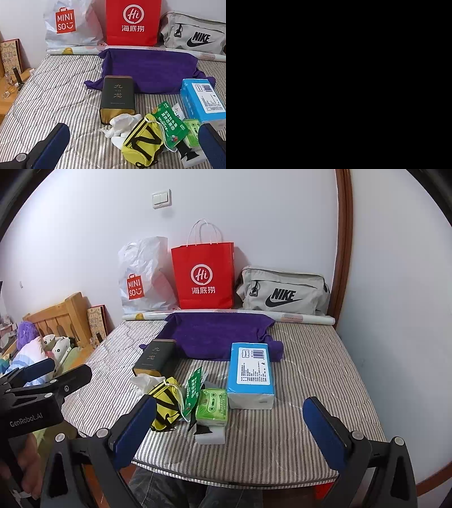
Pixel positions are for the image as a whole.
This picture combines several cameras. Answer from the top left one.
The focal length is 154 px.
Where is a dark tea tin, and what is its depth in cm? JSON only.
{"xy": [117, 98], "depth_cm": 34.8}
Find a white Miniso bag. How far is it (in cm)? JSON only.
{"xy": [70, 12], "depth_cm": 51.0}
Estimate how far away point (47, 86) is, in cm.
45.2
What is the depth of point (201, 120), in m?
0.319
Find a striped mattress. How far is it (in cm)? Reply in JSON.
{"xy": [56, 106], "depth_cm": 39.0}
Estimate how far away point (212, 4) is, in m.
0.681
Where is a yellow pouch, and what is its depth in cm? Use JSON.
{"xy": [143, 143], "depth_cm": 29.5}
